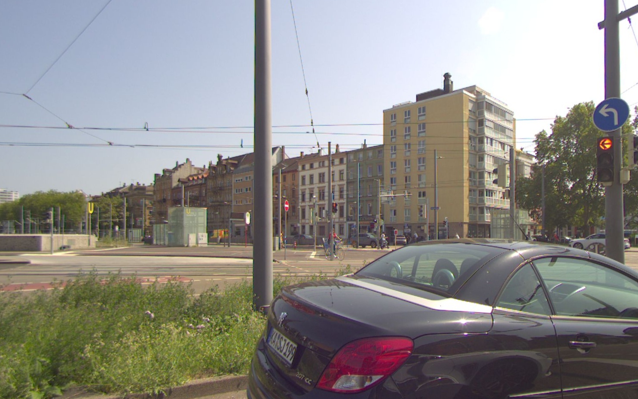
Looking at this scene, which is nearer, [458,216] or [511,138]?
[458,216]

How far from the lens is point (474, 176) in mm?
67002

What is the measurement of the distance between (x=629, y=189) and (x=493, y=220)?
120 feet

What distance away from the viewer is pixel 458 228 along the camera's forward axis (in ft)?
210

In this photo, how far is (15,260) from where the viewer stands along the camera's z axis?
2181 cm

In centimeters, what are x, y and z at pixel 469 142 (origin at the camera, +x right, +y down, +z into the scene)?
(2399, -877, 6652)

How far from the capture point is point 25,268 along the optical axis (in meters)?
17.1

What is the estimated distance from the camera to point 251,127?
6.14 m

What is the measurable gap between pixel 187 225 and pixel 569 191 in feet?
182

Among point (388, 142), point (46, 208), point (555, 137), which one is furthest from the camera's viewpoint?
point (388, 142)

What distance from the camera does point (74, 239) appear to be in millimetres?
41883

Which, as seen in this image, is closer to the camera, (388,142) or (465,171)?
(465,171)

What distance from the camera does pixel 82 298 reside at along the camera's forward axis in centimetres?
617

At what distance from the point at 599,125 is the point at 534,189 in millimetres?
60568

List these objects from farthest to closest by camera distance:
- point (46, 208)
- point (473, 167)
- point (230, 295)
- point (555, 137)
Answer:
point (473, 167), point (555, 137), point (46, 208), point (230, 295)

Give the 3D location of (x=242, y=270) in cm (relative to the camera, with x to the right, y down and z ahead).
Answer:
(-128, 116, 721)

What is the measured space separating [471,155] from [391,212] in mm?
16121

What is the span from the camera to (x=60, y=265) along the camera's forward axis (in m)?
18.6

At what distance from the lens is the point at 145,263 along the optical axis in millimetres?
19454

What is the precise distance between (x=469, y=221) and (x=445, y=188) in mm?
6323

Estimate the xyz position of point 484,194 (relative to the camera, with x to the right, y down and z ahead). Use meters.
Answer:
(26.68, -0.89, 66.46)

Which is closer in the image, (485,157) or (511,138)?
(485,157)

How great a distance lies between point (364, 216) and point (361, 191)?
4.73 metres
